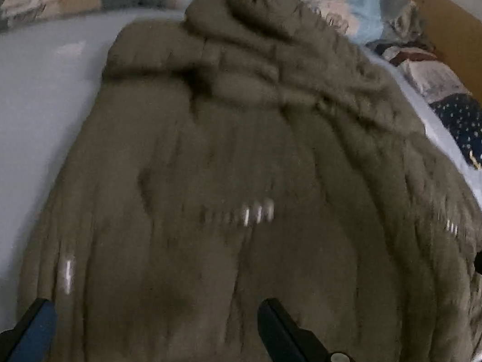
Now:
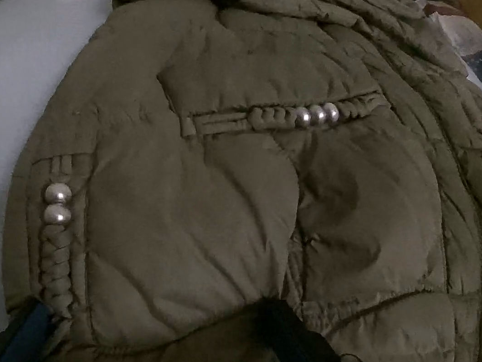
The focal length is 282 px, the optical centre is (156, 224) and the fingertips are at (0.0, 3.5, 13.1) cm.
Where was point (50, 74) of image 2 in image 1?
[46, 146]
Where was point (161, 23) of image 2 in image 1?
[143, 116]
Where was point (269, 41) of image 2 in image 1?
[231, 137]
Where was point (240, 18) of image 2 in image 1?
[211, 107]
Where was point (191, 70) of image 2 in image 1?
[163, 174]
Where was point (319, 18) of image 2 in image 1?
[280, 106]
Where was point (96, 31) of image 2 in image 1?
[90, 114]
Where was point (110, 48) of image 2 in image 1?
[101, 144]
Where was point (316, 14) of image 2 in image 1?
[277, 103]
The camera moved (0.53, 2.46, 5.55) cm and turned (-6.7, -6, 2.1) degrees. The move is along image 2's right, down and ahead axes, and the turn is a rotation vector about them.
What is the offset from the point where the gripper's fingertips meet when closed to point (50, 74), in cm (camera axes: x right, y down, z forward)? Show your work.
In image 1: (46, 146)
Lens distortion: too large to triangulate
Estimated depth ≈ 21.8 cm
Right of the camera ≈ -9.7 cm
Down from the camera ≈ -13.7 cm
Offset = (right, down, depth) − fingertips = (-9.7, -13.7, 21.8) − (0.0, 3.5, 13.1) = (-9.7, -17.2, 8.7) cm
Would closing now pinch that exact spot? no
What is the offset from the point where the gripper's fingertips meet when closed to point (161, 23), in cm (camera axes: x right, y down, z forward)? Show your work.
In image 1: (143, 116)
Lens distortion: too large to triangulate
Estimated depth ≈ 16.9 cm
Right of the camera ≈ 0.4 cm
Down from the camera ≈ -14.8 cm
Offset = (right, down, depth) − fingertips = (0.4, -14.8, 16.9) − (0.0, 3.5, 13.1) = (0.4, -18.3, 3.8) cm
Would closing now pinch that exact spot? no
